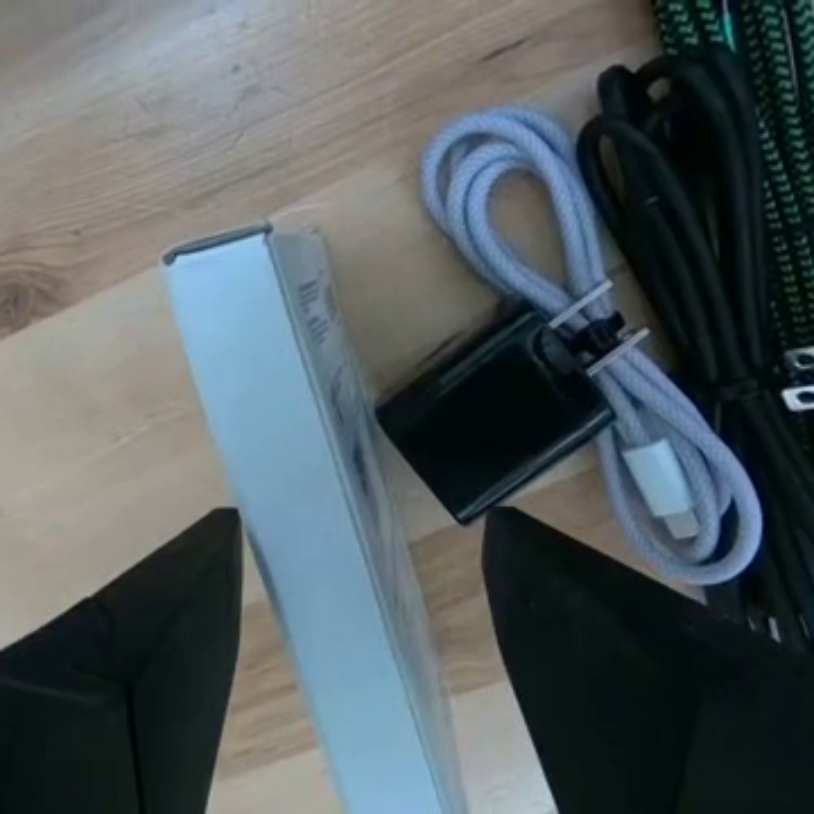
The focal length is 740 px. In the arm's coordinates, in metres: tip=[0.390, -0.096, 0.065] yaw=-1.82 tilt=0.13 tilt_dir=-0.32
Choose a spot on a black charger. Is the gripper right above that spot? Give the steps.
Black charger: at (491, 419)
Where the gripper would land: (370, 542)
Offset right in the picture ≈ 0.028 m
Offset up in the picture ≈ 0.009 m
Picture right, in the arm's axes = (cos(yaw), sin(yaw)) = (cos(-1.82), sin(-1.82)) = (-0.247, -0.969)
Picture up, in the arm's axes = (-sin(yaw), cos(yaw)) = (0.969, -0.247)
Move = offset right × picture right + offset up × picture up = 0.028 × (-0.247, -0.969) + 0.009 × (0.969, -0.247) = (0.002, -0.029) m
Target = tip + move = (0.390, -0.096) + (0.002, -0.029) = (0.392, -0.125) m
Length of the move = √(0.002² + (-0.029)²) = 0.029 m
Lined up (within 0.02 m)? 0.029 ≥ 0.02, so no
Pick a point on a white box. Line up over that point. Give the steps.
White box: at (310, 498)
Where the gripper would land: (370, 542)
Offset right in the picture ≈ -0.009 m
Offset up in the picture ≈ 0.011 m
Picture right, in the arm's axes = (cos(yaw), sin(yaw)) = (cos(-1.82), sin(-1.82)) = (-0.247, -0.969)
Picture up, in the arm's axes = (-sin(yaw), cos(yaw)) = (0.969, -0.247)
Move = offset right × picture right + offset up × picture up = -0.009 × (-0.247, -0.969) + 0.011 × (0.969, -0.247) = (0.013, 0.006) m
Target = tip + move = (0.390, -0.096) + (0.013, 0.006) = (0.403, -0.090) m
Length of the move = √(0.013² + 0.006²) = 0.014 m
Already lined up (within 0.02 m)? 0.014 < 0.02, so yes
